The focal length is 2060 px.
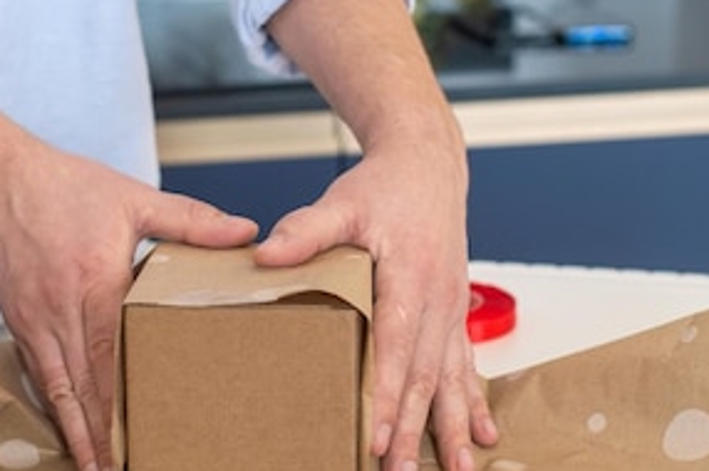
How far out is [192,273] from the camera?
3.04 feet

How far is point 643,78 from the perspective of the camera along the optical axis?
1.90m

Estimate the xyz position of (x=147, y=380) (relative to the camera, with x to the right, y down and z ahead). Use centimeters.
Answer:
(-9, 6, 90)

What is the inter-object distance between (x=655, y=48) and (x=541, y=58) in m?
0.12

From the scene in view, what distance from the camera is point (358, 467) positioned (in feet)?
3.02

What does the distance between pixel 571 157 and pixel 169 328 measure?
1.07m

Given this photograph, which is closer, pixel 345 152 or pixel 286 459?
pixel 286 459

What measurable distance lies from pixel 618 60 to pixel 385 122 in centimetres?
92

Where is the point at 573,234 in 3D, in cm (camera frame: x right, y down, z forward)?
(20, 0, 193)

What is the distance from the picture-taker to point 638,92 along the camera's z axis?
1.91 meters

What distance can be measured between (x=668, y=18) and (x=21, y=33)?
1155mm

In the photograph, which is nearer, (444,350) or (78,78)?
(444,350)

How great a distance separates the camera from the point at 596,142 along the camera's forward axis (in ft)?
6.26

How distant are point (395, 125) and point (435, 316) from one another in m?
0.14

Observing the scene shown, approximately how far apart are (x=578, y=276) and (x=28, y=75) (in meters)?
0.39

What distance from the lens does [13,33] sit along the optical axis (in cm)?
119

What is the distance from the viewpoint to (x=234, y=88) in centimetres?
184

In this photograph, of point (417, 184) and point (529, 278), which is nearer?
point (417, 184)

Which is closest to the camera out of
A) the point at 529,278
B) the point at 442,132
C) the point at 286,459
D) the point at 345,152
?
the point at 286,459

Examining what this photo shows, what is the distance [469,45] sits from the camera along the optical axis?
2.06m

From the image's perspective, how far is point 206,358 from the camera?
0.89 m

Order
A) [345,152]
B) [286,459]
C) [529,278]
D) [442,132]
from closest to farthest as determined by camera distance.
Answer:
[286,459] < [442,132] < [529,278] < [345,152]

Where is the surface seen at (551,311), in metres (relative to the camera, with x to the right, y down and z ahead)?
(0.12, 0.05, 1.29)
